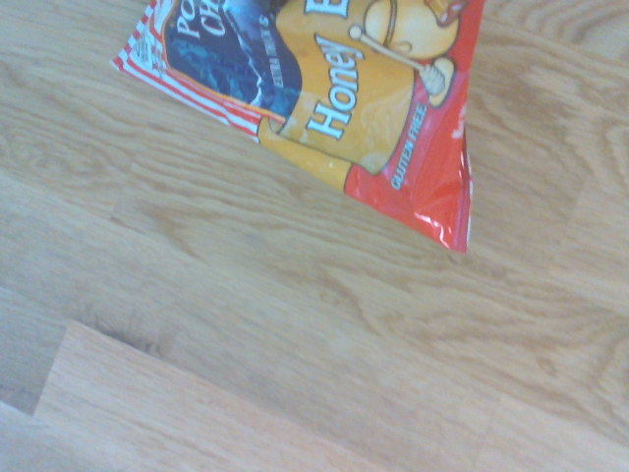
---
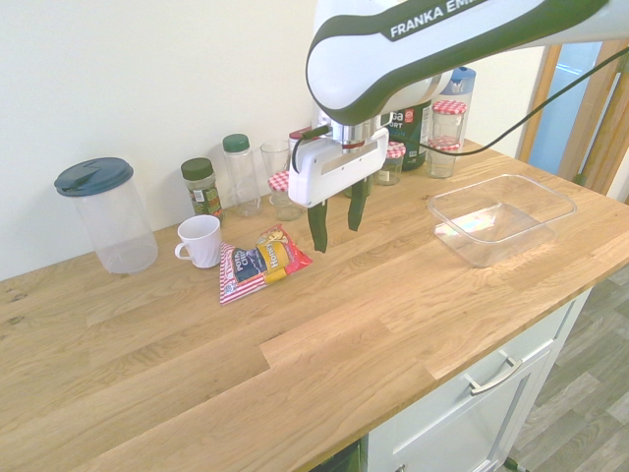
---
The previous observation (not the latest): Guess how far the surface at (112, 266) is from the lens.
About 28.4 cm.
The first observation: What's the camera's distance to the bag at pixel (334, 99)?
About 23.1 cm.
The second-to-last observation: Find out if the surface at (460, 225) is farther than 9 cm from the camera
Yes.
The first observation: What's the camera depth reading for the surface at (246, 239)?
About 27.7 cm.
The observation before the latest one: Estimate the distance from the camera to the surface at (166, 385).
About 27.7 cm.
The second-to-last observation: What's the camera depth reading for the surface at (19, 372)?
About 28.6 cm.
